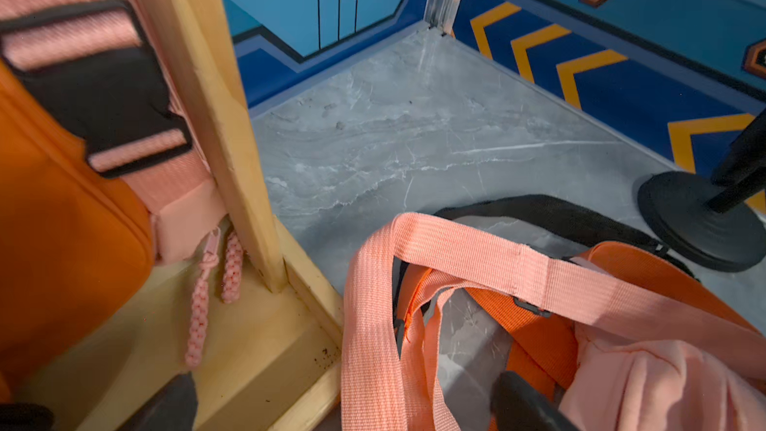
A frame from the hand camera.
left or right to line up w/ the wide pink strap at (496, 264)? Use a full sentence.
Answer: For alignment with the wide pink strap at (496, 264), the direction of travel is right.
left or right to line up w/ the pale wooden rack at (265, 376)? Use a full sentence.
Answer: For alignment with the pale wooden rack at (265, 376), the direction of travel is left.
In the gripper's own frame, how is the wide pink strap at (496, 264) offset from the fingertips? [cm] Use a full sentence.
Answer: The fingertips will meet the wide pink strap at (496, 264) after a gripper-frame move of 10.9cm right, 5.7cm down and 13.5cm forward.
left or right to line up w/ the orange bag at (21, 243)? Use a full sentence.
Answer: For alignment with the orange bag at (21, 243), the direction of travel is left.
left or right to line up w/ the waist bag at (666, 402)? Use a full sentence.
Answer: For alignment with the waist bag at (666, 402), the direction of travel is right.
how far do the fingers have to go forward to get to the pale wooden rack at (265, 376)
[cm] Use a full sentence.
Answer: The forward offset of the pale wooden rack at (265, 376) from the gripper's fingertips along the tool axis is 10.7cm.
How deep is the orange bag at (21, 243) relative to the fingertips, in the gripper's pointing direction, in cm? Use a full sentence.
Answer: Measured along the approach axis, the fingertips are short of the orange bag at (21, 243) by 5.8cm.
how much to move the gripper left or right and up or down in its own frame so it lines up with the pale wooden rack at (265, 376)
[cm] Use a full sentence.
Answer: To center the pale wooden rack at (265, 376) on the tool axis, the gripper moves 6.3cm left and 13.5cm down.
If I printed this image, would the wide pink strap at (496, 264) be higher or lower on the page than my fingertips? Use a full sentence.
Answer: The wide pink strap at (496, 264) is higher in the image.
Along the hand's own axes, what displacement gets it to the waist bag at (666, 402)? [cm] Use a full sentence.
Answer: The TCP reaches the waist bag at (666, 402) after a tool-frame translation of 17.6cm right, 8.6cm down and 5.3cm forward.
